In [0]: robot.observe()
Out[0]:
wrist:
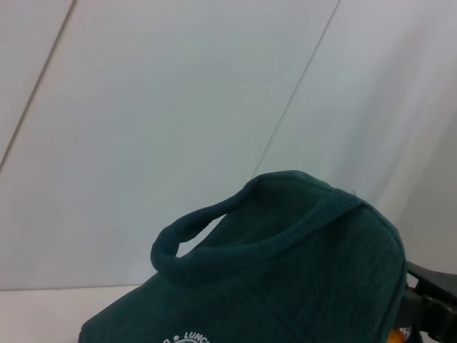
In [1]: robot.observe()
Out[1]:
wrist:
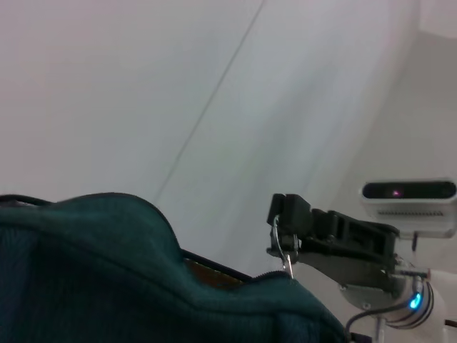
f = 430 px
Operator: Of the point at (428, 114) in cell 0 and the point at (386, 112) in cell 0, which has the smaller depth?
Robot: The point at (386, 112) in cell 0
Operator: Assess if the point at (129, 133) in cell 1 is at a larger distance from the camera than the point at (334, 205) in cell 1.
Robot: No
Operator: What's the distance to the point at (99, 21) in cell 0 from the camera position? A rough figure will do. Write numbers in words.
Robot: Thirty-four centimetres
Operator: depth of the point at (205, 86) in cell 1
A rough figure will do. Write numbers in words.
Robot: Fifty-eight centimetres
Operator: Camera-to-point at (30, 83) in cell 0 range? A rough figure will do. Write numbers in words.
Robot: Thirty-two centimetres
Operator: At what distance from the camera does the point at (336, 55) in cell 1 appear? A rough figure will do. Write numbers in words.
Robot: Eighty-nine centimetres
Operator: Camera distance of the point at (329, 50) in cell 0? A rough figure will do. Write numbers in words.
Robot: Sixty-one centimetres
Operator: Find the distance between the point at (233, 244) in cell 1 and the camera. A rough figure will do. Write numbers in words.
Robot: Eighty-seven centimetres
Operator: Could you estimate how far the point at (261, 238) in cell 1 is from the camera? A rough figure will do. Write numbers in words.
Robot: Ninety-nine centimetres
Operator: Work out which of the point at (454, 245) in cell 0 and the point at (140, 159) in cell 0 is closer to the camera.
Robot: The point at (140, 159) in cell 0
